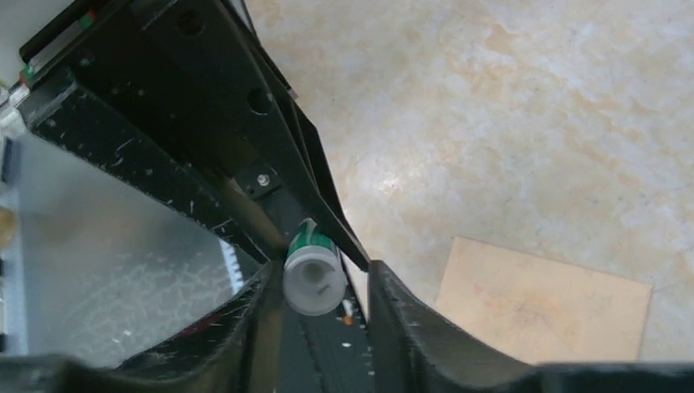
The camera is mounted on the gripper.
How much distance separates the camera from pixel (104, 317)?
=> about 57.8 centimetres
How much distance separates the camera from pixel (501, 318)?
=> about 40.1 centimetres
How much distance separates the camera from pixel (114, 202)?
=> about 63.2 centimetres
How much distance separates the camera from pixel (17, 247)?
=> about 69.3 centimetres
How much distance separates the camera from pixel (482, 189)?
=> about 44.2 centimetres
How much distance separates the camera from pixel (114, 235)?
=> about 61.3 centimetres
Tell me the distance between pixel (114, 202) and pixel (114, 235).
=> about 4.9 centimetres
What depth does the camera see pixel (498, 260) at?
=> about 41.7 centimetres
